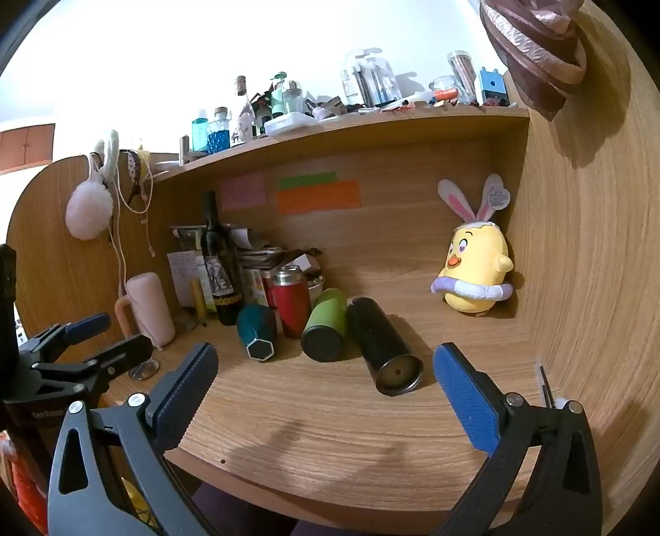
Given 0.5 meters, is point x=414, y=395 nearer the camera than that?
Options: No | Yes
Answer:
Yes
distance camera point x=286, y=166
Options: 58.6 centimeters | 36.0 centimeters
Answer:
58.6 centimeters
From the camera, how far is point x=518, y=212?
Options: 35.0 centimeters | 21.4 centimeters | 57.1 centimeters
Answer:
35.0 centimeters
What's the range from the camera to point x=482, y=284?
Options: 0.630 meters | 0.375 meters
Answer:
0.375 meters
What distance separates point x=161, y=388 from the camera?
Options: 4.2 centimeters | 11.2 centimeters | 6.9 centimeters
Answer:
6.9 centimeters
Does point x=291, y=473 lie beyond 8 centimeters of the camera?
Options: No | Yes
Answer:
Yes
